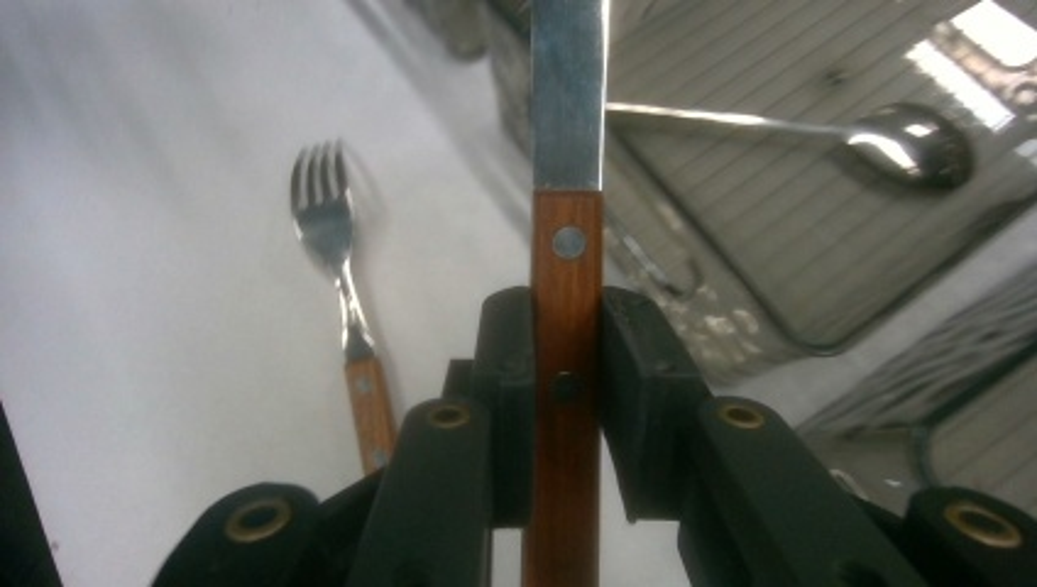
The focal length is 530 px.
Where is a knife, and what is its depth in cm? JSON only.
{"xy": [571, 30], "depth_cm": 8.9}
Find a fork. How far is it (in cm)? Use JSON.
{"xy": [321, 206], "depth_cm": 21.4}
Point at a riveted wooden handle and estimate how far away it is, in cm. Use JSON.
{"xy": [365, 375], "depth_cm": 19.9}
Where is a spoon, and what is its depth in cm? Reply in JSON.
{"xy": [908, 143], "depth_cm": 21.9}
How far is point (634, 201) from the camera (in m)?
0.220
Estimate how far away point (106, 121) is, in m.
0.250
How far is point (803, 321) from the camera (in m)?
0.201
